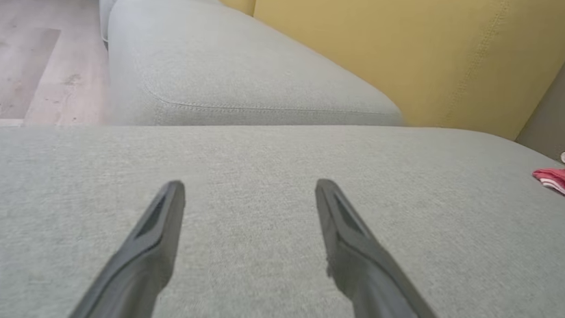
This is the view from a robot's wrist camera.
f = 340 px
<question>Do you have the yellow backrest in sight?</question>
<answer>Yes.</answer>
